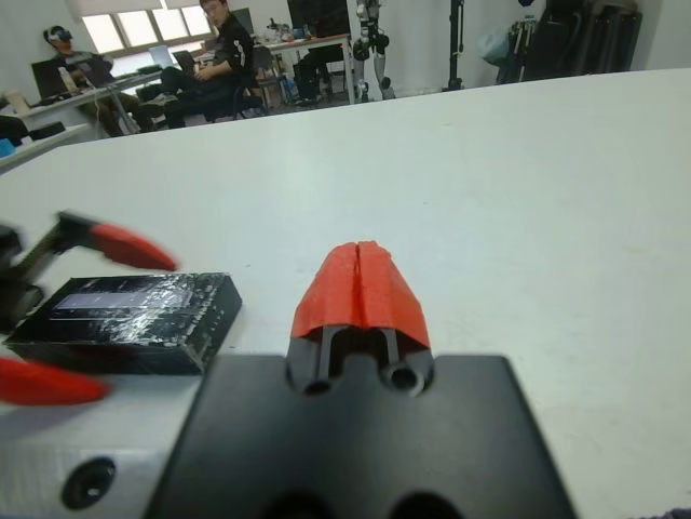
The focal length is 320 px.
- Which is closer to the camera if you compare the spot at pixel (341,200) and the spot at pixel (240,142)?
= spot at pixel (341,200)
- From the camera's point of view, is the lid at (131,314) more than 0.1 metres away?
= Yep
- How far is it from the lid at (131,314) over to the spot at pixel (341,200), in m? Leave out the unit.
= 0.19
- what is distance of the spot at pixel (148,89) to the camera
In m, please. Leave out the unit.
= 2.54
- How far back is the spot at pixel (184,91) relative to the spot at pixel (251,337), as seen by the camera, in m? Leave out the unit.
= 2.16
